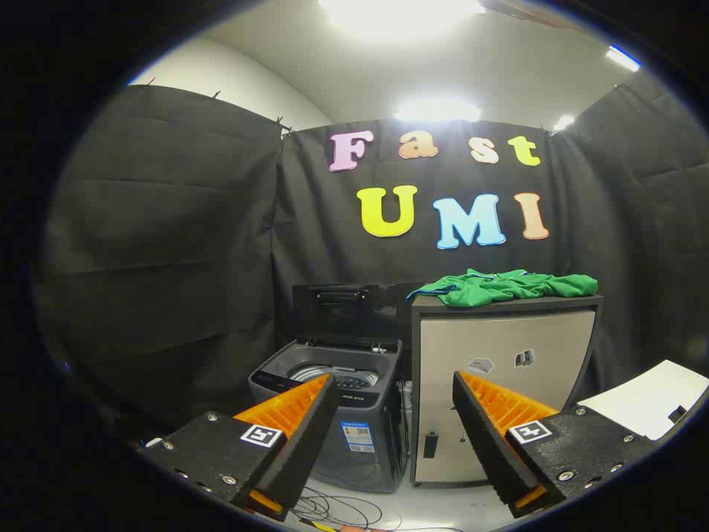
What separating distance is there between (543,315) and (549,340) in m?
0.06

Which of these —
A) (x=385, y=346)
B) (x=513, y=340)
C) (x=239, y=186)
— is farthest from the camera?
(x=239, y=186)

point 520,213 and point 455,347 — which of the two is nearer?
point 455,347

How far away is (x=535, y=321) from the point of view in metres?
0.31

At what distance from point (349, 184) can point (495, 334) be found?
117.4 cm

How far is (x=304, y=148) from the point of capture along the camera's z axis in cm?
126.1

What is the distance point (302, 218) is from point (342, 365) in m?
0.85

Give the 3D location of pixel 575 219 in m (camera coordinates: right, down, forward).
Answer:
(1.157, -0.312, 0.866)

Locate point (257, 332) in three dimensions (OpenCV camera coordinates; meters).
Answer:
(-0.478, 0.351, 1.059)

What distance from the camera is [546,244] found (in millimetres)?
966

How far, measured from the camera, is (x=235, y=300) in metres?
0.99

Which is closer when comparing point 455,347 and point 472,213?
point 455,347

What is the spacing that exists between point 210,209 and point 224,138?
42.9cm

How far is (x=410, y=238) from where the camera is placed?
47.27 inches

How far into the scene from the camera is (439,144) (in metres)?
1.18

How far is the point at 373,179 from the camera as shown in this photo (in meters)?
1.27

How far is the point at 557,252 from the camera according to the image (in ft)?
3.09

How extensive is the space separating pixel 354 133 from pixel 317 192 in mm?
512

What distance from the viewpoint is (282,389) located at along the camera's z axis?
0.48 meters

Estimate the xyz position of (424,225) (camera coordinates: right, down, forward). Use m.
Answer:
(0.351, -0.240, 1.187)

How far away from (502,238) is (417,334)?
3.160 ft

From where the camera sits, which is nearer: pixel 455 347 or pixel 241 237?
pixel 455 347

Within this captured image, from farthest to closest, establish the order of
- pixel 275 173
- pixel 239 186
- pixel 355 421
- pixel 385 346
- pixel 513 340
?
1. pixel 275 173
2. pixel 239 186
3. pixel 385 346
4. pixel 355 421
5. pixel 513 340
